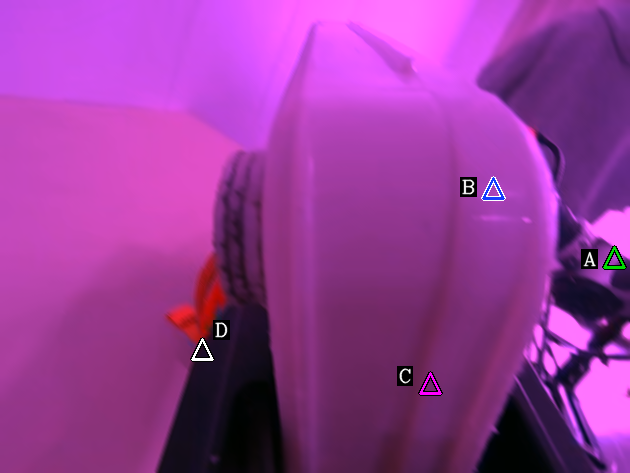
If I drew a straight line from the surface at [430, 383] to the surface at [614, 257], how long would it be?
44.1 centimetres
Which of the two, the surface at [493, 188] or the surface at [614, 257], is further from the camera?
the surface at [614, 257]
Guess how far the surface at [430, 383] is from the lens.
6.5 centimetres
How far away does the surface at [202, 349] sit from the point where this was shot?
6.8 centimetres
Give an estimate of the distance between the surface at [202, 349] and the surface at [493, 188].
5.5 centimetres
